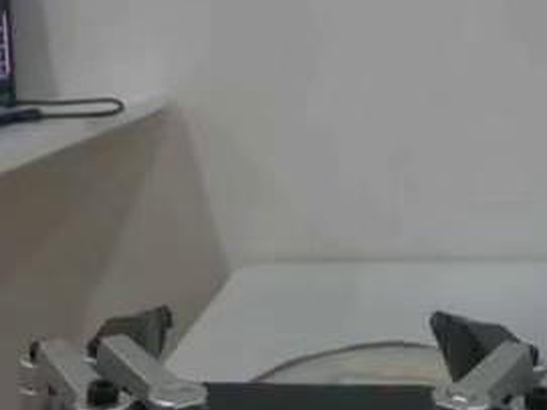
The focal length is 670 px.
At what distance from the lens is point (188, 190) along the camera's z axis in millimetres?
785

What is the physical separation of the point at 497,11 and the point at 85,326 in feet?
2.065

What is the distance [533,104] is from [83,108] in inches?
17.50

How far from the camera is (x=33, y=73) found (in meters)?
0.793

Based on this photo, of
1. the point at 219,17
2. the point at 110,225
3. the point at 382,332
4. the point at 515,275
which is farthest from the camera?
the point at 110,225

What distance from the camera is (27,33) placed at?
781mm

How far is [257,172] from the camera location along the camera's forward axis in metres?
0.755

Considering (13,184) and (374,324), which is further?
(13,184)

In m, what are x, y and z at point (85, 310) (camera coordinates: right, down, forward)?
(-0.243, 0.135, 0.873)

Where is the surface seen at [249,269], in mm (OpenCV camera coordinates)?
(-27, 72, 755)

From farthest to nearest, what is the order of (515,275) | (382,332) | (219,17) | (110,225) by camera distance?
(110,225), (219,17), (515,275), (382,332)

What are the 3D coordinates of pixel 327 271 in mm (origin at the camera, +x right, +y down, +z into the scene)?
(58, 70, 717)

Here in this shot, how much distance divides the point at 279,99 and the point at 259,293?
210 millimetres

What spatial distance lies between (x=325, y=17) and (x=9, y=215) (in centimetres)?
48.2

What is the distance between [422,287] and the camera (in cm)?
65.1

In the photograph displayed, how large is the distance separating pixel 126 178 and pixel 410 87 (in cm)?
35.3

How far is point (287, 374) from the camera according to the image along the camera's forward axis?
531mm

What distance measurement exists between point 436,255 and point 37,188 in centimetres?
49.4

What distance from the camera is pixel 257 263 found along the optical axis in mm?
788

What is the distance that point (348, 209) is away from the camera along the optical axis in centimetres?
73.9

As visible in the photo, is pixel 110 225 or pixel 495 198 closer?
pixel 495 198

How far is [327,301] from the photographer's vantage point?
0.650m

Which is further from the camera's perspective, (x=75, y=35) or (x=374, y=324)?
(x=75, y=35)
